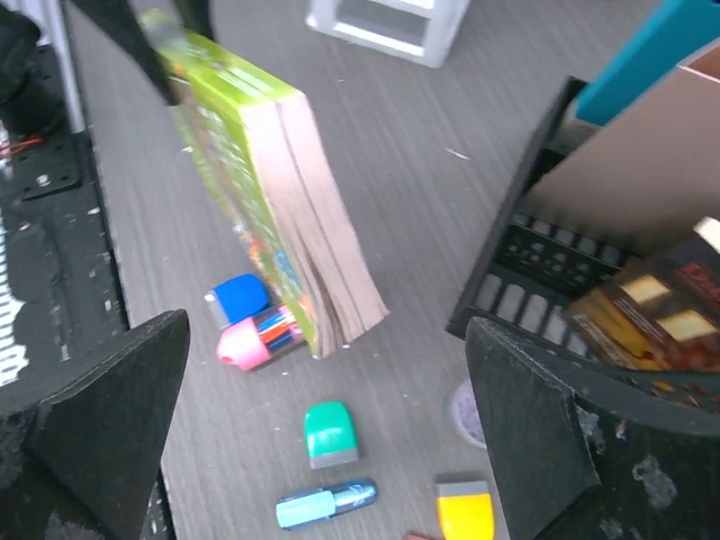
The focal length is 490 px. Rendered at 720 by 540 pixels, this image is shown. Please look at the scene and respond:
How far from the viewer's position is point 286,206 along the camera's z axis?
180 mm

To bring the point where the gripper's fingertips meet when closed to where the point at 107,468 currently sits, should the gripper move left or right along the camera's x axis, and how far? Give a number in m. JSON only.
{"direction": "left", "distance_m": 0.041}

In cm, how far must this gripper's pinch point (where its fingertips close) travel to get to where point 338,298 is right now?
6.6

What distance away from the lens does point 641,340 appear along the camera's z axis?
15.70 inches

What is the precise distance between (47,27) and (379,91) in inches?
16.14

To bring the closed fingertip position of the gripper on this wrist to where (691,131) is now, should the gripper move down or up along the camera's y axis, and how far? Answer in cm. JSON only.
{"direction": "up", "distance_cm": 8.5}

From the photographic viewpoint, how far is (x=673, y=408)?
0.083 meters

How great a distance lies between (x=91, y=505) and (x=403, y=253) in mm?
420

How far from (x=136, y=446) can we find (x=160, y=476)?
36.3cm

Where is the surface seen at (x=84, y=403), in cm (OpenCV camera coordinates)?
(-5.2, 2.5, 8.8)

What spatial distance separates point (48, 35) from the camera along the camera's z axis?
0.561 m

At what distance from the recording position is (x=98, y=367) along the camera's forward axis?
0.096 metres

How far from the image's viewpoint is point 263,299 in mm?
453

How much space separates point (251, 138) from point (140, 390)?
9.0 cm

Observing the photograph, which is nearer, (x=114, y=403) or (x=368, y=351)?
(x=114, y=403)

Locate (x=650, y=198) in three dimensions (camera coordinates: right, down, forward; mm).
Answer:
(202, -50, 349)

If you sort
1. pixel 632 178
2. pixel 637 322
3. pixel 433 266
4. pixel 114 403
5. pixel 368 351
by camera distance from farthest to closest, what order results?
pixel 433 266, pixel 368 351, pixel 637 322, pixel 632 178, pixel 114 403

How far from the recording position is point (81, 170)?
1.672 ft

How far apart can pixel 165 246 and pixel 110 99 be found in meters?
0.203

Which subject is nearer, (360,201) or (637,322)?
(637,322)

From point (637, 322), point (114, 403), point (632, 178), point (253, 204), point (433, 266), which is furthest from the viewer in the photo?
point (433, 266)

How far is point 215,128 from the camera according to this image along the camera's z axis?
211 mm

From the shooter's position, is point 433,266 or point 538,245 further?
point 433,266

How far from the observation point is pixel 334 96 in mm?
555

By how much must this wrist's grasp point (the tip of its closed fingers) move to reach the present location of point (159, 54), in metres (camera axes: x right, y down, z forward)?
(-0.089, -0.125, 0.089)

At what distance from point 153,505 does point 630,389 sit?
0.433 m

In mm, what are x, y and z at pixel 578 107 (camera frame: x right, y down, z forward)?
(188, -140, 427)
